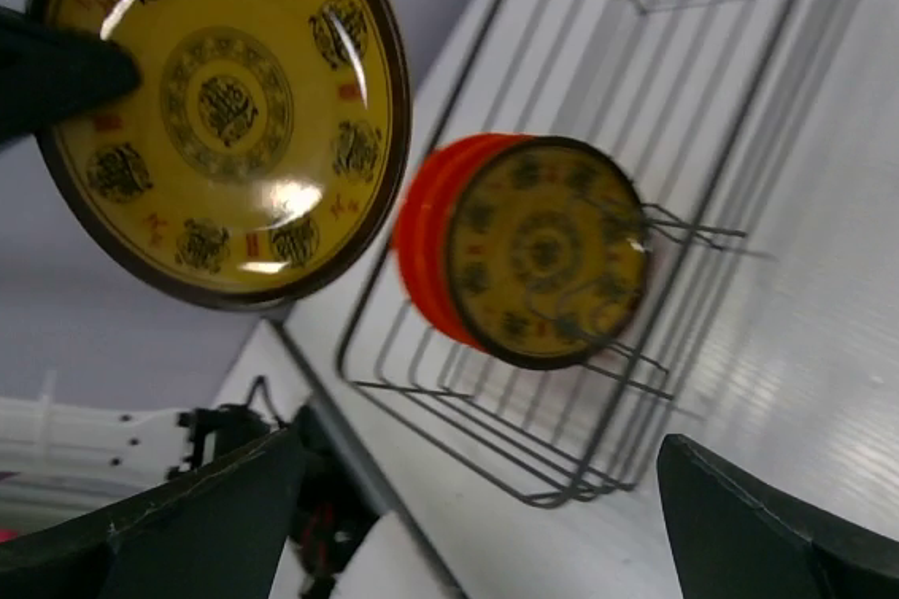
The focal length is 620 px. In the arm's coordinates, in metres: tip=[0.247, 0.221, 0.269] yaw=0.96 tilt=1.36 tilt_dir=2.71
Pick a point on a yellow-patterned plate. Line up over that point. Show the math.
Yellow-patterned plate: at (239, 180)
Where the gripper would land: (793, 563)
Offset right in the picture ≈ -0.093 m
Offset up in the picture ≈ 0.119 m
Picture right, in the arm's axes = (cos(yaw), sin(yaw)) = (cos(0.96), sin(0.96)) = (0.574, 0.819)
Picture up, in the arm's axes = (-sin(yaw), cos(yaw)) = (-0.819, 0.574)
Move = offset right × picture right + offset up × picture up = -0.093 × (0.574, 0.819) + 0.119 × (-0.819, 0.574) = (-0.151, -0.008) m
Target = tip + move = (0.247, 0.221) + (-0.151, -0.008) = (0.096, 0.213) m
Distance to move = √((-0.151)² + (-0.008)²) = 0.151 m
Lined up to begin with (within 0.02 m)? 0.151 ≥ 0.02, so no
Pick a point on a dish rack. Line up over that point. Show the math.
Dish rack: at (694, 83)
Where the gripper would land: (793, 563)
Offset right in the picture ≈ 0.003 m
Offset up in the picture ≈ 0.338 m
Picture right, in the arm's axes = (cos(yaw), sin(yaw)) = (cos(0.96), sin(0.96)) = (0.574, 0.819)
Picture up, in the arm's axes = (-sin(yaw), cos(yaw)) = (-0.819, 0.574)
Move = offset right × picture right + offset up × picture up = 0.003 × (0.574, 0.819) + 0.338 × (-0.819, 0.574) = (-0.275, 0.196) m
Target = tip + move = (0.247, 0.221) + (-0.275, 0.196) = (-0.028, 0.417) m
Distance to move = √((-0.275)² + 0.196²) = 0.338 m
Lined up to begin with (within 0.02 m)? 0.338 ≥ 0.02, so no
